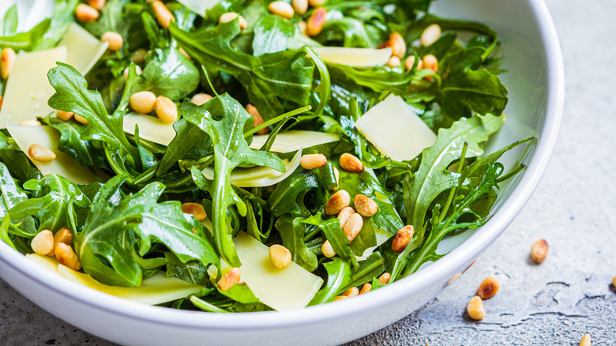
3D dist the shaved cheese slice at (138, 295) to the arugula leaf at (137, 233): 3 cm
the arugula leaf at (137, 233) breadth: 4 cm
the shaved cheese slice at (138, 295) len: 7 cm
